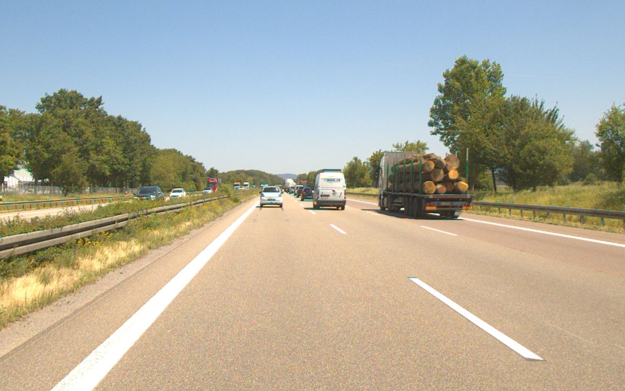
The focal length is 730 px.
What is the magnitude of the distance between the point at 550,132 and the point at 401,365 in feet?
170

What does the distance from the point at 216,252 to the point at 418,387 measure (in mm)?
11587

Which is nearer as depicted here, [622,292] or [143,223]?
[622,292]

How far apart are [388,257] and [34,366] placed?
10859mm

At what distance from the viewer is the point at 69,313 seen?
8.89m

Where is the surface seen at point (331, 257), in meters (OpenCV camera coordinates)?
(0.41, 1.28, 15.91)

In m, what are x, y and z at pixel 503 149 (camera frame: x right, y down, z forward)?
(15.20, -3.52, 58.32)

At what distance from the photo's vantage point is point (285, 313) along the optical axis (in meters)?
8.88

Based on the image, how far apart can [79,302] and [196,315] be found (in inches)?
82.0

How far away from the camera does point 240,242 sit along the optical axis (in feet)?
65.6

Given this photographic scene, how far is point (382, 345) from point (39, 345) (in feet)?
10.9

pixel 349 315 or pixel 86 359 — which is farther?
pixel 349 315

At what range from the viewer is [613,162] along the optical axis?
146ft

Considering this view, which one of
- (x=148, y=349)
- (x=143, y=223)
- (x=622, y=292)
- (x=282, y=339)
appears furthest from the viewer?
(x=143, y=223)

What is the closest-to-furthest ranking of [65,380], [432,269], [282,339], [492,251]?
1. [65,380]
2. [282,339]
3. [432,269]
4. [492,251]

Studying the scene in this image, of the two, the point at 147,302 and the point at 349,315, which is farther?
the point at 147,302

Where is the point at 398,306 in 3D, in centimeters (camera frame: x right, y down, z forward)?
(112, 137, 949)

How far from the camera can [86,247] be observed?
14.0 metres

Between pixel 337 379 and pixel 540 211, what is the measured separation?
39.1m

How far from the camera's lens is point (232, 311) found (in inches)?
354

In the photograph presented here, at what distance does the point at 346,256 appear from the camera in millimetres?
16188

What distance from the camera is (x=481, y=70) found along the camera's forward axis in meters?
69.7

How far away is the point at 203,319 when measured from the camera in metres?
8.41
